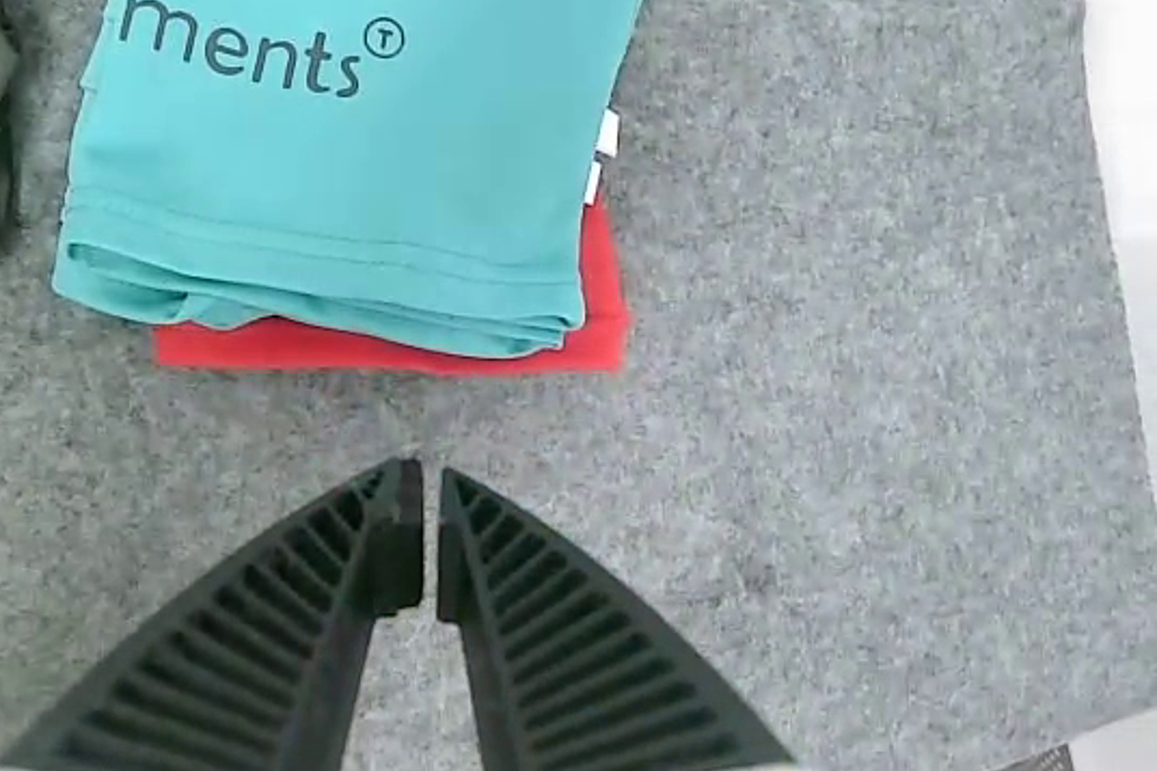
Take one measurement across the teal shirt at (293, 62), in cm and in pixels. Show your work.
Actual size ≈ 13.7 cm
Edges: (105, 24), (596, 124)
Size in pixels = √((596 − 105)² + (124 − 24)²) = 501 px
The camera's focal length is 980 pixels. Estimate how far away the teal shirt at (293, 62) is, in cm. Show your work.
Distance from the camera = focal length × actual size ÷ size in pixels = 980 × 13.7 ÷ 501 = 26.8 cm
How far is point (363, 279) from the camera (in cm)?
26.1
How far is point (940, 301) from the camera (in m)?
0.383
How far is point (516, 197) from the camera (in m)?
0.280
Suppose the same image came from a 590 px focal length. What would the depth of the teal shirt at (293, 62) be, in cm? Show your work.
Distance from the camera = focal length × actual size ÷ size in pixels = 590 × 13.7 ÷ 501 = 16.1 cm
